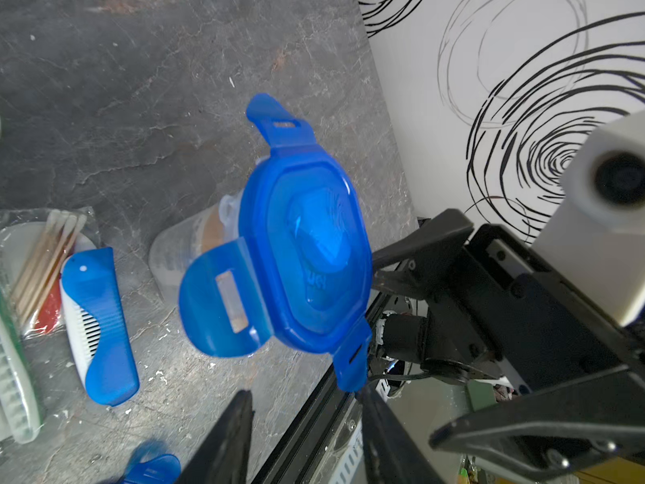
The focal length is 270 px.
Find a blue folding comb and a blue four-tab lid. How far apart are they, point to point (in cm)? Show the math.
Blue folding comb: pixel (96, 330), depth ≈ 17.3 cm
Blue four-tab lid: pixel (301, 207), depth ≈ 11.3 cm
Difference across the image ≈ 14.7 cm
Depth difference = 17.3 - 11.3 = 6.0 cm
Straight-line distance = sqrt(difference across the image^2 + depth difference^2) = sqrt(14.7^2 + 6.0^2) = 15.9 cm
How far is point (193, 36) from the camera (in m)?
0.24
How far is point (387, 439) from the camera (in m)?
0.07
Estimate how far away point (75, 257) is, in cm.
16.5
